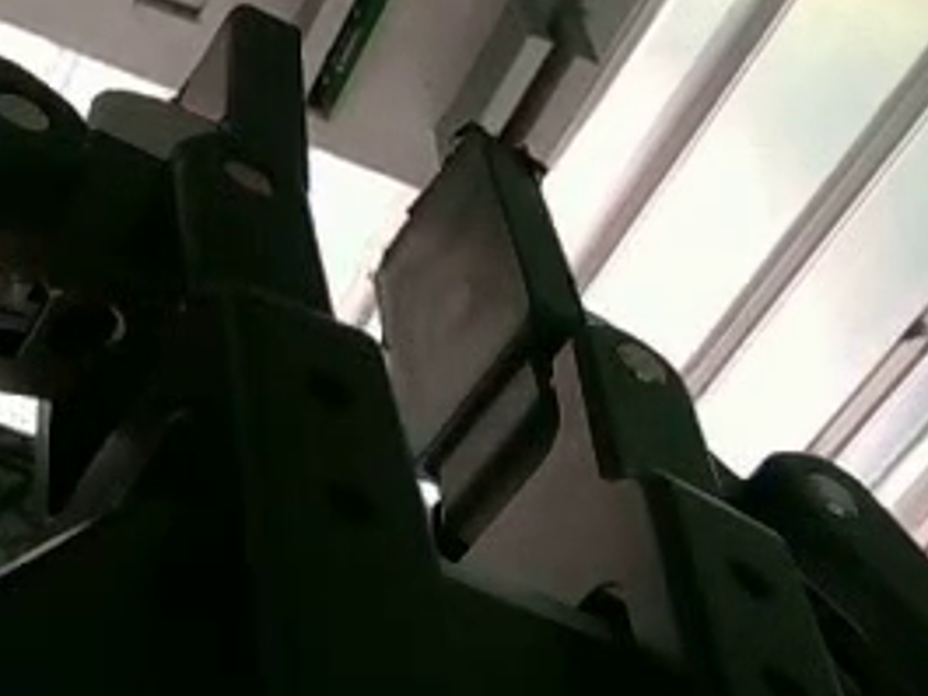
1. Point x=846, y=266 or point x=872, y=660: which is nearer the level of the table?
point x=846, y=266
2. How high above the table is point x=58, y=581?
20.5 cm
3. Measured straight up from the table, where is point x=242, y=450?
19.8 cm
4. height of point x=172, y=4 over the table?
1.8 cm
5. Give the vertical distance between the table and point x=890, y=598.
18.0 cm
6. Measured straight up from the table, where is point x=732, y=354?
0.0 cm
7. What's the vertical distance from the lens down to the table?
26.1 cm
